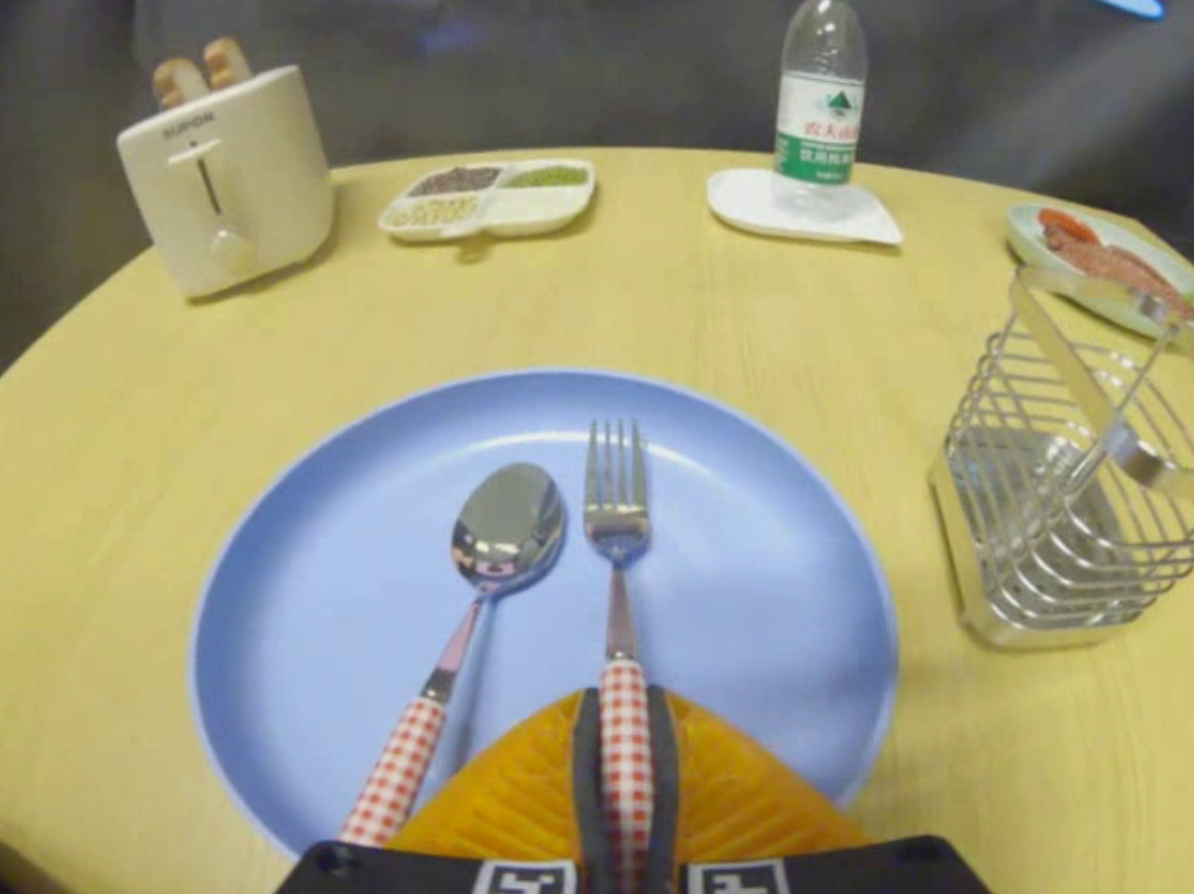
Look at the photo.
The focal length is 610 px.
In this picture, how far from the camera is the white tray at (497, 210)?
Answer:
40.1 centimetres
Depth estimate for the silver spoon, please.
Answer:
20.2 centimetres
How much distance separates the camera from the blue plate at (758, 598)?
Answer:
18.7 centimetres
